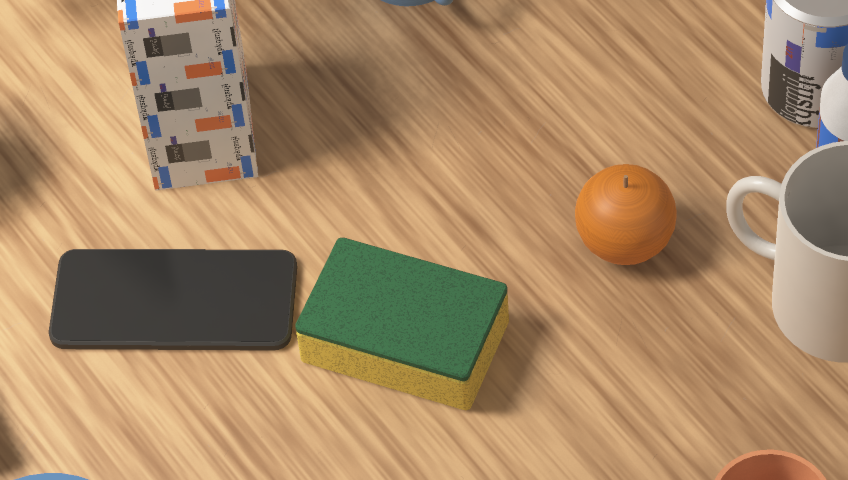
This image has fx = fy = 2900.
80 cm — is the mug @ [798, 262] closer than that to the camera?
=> no
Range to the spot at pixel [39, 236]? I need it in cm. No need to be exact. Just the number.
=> 186
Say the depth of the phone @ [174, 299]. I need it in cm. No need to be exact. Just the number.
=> 182
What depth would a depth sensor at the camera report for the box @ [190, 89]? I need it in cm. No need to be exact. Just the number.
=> 180
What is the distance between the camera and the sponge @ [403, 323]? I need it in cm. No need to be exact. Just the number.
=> 176
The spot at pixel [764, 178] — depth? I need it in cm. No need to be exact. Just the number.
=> 174
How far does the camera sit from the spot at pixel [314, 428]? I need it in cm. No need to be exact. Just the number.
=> 177
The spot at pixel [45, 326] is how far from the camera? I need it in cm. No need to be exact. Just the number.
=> 182
